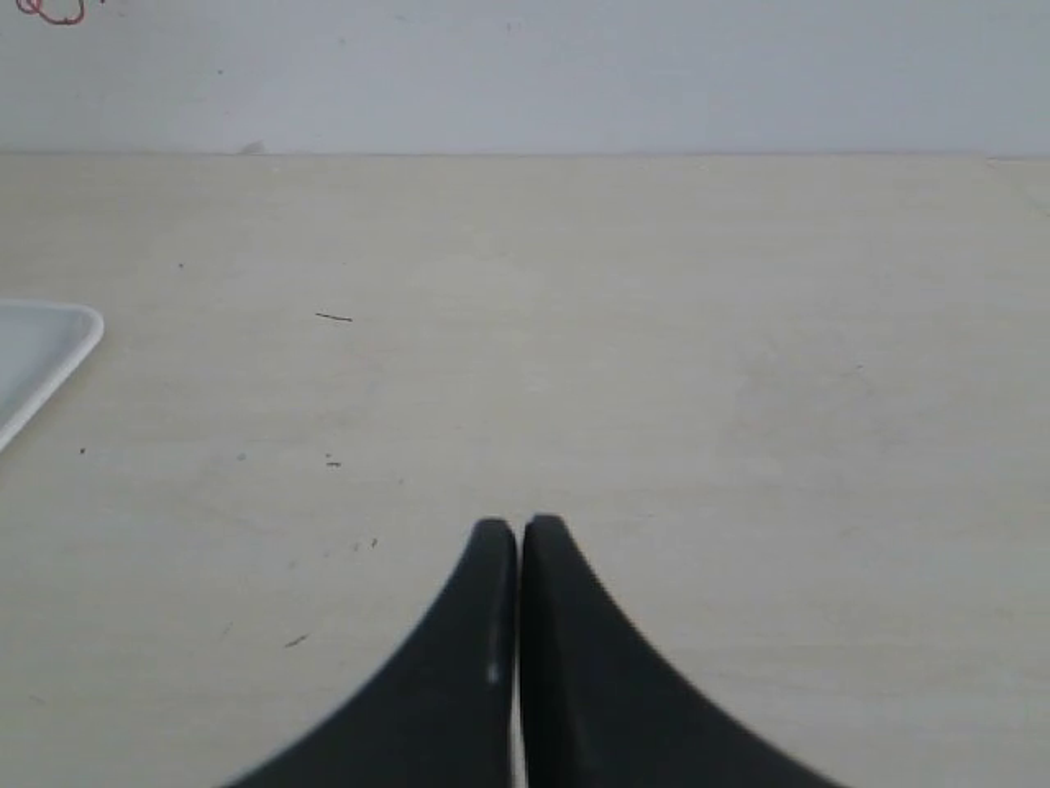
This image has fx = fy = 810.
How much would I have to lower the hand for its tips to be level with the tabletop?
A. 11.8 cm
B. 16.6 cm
B

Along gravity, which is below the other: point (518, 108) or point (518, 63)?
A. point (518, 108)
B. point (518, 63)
A

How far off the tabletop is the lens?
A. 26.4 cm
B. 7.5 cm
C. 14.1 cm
A

